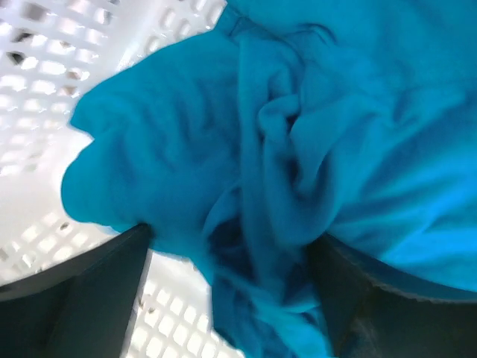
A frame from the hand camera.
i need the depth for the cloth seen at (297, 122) 4.6 inches
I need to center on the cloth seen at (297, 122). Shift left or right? right
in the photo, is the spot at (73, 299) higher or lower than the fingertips lower
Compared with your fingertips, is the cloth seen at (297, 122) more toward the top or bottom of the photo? top
